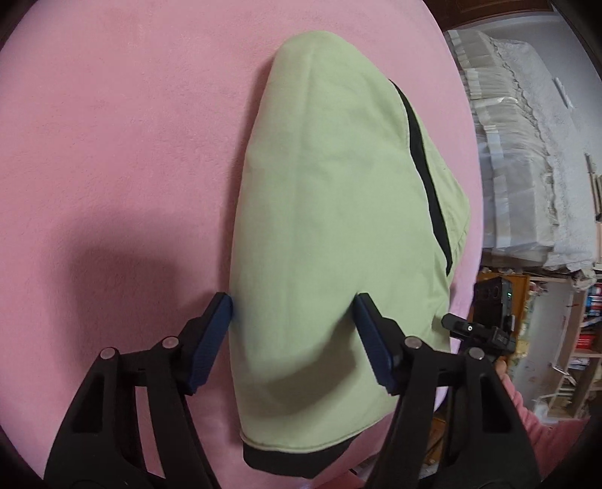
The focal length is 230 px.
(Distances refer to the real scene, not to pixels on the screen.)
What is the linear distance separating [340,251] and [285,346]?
0.06 metres

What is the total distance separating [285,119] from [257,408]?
169mm

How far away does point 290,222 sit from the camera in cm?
11.8

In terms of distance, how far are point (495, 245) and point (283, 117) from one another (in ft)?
4.33

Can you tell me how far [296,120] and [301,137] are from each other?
0.036 ft

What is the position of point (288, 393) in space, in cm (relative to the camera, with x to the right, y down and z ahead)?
(-0.4, 8.7, 11.7)

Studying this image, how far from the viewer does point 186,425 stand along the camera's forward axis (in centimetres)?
4.2

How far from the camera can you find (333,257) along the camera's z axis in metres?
0.13

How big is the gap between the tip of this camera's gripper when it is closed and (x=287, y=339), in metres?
0.02

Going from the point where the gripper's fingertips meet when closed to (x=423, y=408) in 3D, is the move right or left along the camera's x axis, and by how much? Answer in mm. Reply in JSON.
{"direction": "right", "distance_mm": 37}

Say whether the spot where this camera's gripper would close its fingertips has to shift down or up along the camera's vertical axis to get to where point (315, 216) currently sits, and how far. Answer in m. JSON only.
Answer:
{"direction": "up", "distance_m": 0.050}

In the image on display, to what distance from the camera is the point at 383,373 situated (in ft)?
0.25

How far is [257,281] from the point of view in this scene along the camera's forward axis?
0.374 ft

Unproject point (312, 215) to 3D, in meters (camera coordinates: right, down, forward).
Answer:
(0.009, -0.016, 0.125)

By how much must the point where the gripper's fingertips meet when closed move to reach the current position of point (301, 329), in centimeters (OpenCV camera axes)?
(0.4, 1.0, -1.2)

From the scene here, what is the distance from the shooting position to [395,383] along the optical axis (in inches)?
2.59

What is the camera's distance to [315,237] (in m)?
0.12

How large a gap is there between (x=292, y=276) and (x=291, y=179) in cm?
5.0

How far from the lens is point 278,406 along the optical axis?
114 millimetres

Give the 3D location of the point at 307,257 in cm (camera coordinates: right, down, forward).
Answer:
(0.7, 0.6, 12.2)

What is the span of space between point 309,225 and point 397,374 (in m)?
0.08

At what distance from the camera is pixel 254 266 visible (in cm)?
11.5
